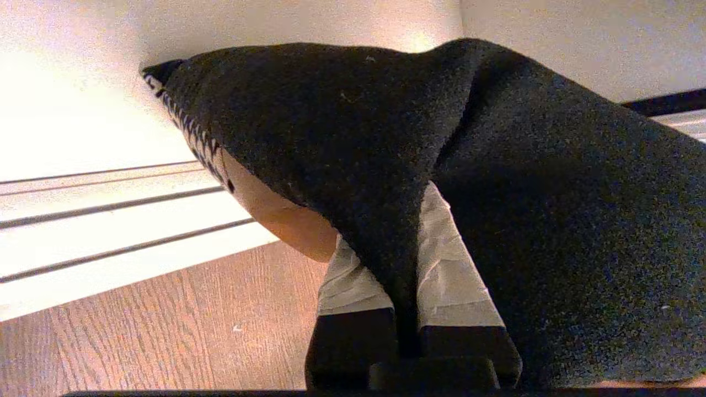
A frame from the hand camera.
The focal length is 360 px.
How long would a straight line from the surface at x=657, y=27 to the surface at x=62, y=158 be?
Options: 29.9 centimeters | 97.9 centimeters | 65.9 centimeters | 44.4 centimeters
65.9 centimeters
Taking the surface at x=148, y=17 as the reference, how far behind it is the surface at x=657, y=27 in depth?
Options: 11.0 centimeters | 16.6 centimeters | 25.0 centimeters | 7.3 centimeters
16.6 centimeters
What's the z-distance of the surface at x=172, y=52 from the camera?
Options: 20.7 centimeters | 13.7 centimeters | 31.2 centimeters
31.2 centimeters
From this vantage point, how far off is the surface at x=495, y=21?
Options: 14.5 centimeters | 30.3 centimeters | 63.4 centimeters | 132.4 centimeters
63.4 centimeters
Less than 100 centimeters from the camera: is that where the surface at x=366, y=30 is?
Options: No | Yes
Yes
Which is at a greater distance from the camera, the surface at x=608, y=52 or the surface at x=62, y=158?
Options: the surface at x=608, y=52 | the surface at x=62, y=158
the surface at x=608, y=52
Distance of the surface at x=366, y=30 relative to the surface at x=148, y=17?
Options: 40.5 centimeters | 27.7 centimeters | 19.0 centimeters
27.7 centimeters
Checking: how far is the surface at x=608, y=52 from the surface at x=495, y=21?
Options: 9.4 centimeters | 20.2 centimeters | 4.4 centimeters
20.2 centimeters
